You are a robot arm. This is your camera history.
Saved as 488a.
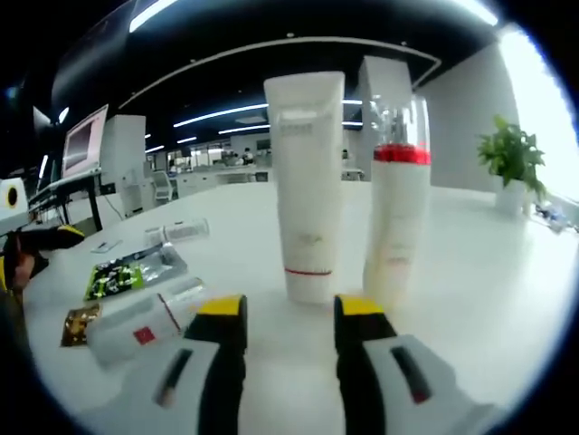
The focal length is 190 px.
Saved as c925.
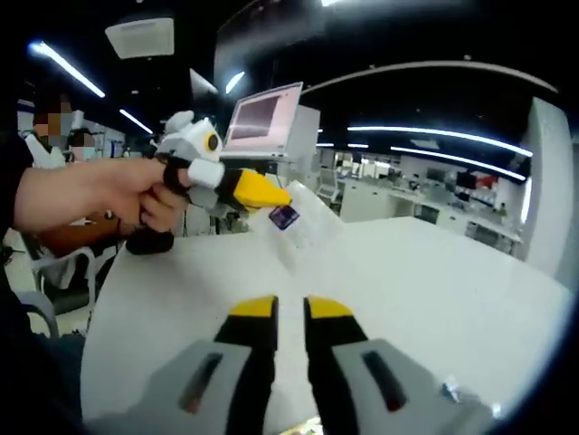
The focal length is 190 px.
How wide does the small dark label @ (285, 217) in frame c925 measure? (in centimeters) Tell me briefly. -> Roughly 2.0 centimetres.
